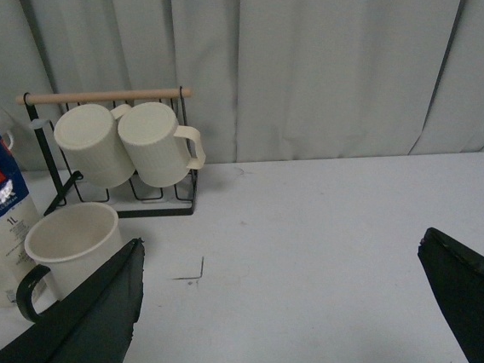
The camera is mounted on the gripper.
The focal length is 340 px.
width of the cup at pixel x=152, y=135? 87 mm
What's the distance to the cup at pixel x=152, y=135 from the camera position? 421 mm
